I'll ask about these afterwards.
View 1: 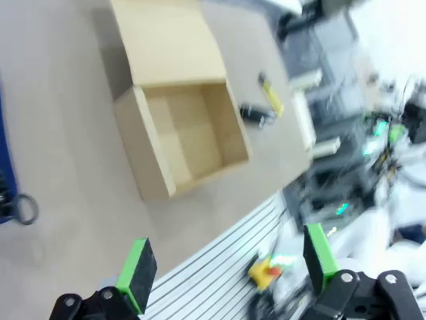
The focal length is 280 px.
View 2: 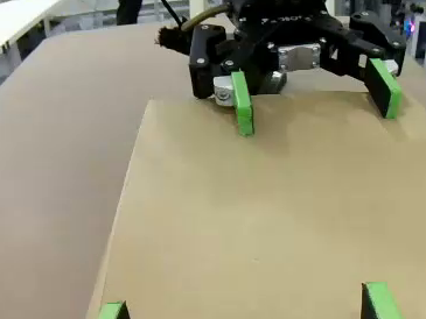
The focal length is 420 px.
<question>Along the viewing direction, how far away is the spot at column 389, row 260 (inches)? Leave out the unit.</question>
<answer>5.9</answer>
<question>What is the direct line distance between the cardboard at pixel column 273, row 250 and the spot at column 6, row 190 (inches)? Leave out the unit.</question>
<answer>11.4</answer>
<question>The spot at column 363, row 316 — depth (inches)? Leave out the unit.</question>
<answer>5.0</answer>
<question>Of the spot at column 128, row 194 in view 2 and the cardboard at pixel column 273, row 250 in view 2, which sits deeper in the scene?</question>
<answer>spot at column 128, row 194 in view 2</answer>
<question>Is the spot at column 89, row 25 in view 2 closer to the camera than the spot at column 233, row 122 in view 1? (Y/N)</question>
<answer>N</answer>
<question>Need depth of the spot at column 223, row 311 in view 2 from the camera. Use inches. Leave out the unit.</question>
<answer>5.6</answer>
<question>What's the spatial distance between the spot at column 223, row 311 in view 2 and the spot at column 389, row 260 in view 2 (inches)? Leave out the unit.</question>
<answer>2.6</answer>
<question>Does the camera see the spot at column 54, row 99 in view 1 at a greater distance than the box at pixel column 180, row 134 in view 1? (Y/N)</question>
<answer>N</answer>
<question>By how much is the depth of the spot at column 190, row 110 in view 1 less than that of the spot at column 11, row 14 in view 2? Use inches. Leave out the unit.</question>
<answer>14.2</answer>
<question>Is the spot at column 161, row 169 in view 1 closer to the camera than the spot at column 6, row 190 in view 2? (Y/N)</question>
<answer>N</answer>
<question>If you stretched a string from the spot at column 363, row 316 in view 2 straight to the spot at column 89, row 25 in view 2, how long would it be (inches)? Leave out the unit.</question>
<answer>144.9</answer>
